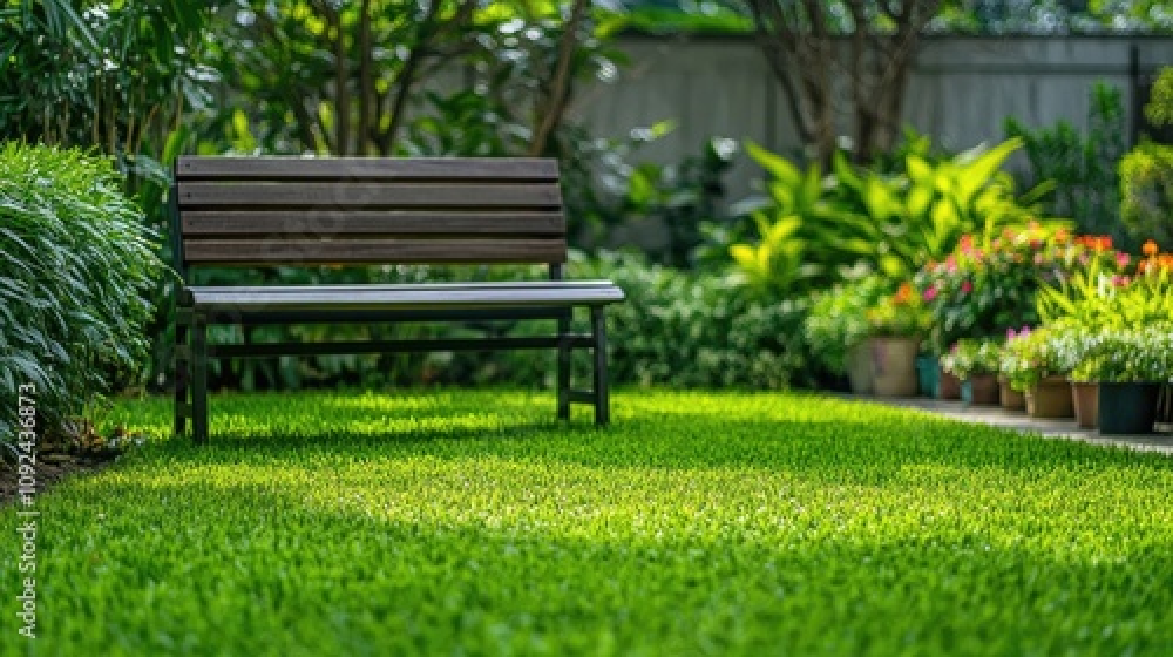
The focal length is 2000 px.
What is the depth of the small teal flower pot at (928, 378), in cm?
949.2
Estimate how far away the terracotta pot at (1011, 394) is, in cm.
860.9
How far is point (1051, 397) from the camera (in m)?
8.211
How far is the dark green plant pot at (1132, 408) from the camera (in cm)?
744.1
